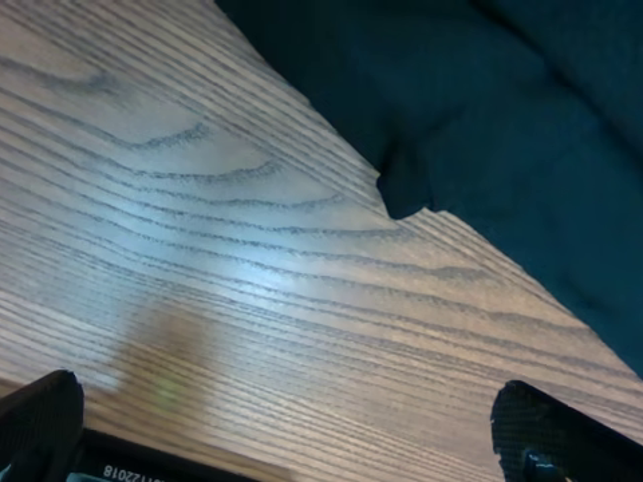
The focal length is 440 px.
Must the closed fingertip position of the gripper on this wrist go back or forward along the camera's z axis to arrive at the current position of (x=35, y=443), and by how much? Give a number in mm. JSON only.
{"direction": "back", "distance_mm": 19}

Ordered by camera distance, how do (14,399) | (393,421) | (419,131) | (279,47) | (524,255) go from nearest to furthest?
1. (14,399)
2. (279,47)
3. (419,131)
4. (524,255)
5. (393,421)

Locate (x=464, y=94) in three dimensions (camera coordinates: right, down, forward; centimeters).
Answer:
(5.2, -5.4, 16.5)

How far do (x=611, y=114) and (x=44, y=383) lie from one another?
0.203 meters

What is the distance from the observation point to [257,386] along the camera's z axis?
0.240 metres

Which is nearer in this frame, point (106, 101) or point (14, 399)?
point (14, 399)

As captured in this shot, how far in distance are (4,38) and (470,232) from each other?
0.640 ft

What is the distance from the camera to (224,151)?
16.9cm

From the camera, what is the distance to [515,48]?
0.519ft

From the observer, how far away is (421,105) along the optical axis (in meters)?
0.165

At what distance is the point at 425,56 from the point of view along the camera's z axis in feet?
0.512

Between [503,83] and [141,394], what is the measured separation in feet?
0.766

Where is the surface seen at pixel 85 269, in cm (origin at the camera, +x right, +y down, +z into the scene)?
(-10.9, 1.3, 19.2)

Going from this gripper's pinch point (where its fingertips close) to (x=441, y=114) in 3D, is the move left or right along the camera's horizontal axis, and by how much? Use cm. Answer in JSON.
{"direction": "right", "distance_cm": 5.3}

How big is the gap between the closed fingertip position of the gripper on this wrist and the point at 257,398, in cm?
16.2

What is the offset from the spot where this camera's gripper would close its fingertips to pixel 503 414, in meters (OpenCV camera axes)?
(0.047, 0.003, 0.001)

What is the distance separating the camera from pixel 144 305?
0.206m

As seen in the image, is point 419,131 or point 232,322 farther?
point 232,322

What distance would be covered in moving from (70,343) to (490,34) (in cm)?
23.4

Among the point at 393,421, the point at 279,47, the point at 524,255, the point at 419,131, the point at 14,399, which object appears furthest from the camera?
the point at 393,421

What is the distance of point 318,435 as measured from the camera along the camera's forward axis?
266 millimetres

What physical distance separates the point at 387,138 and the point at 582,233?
0.331ft

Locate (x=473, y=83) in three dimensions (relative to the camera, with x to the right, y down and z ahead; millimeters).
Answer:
(55, -58, 163)

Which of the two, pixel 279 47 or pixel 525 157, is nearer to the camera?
pixel 279 47

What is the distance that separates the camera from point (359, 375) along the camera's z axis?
0.240 metres

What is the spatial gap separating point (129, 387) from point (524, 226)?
0.715 ft

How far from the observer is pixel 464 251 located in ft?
0.662
